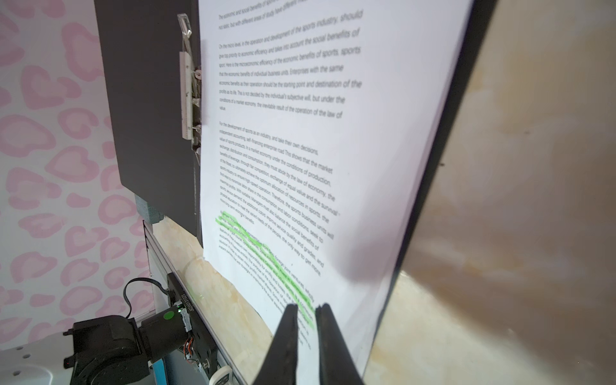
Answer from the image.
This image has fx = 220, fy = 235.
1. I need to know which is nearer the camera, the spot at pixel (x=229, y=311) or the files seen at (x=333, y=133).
The files seen at (x=333, y=133).
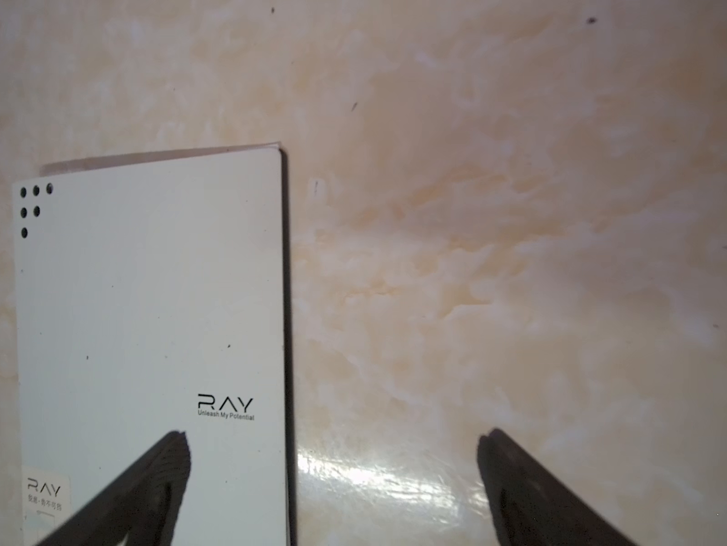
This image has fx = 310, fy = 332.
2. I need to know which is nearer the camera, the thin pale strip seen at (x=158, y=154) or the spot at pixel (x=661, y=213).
The spot at pixel (x=661, y=213).
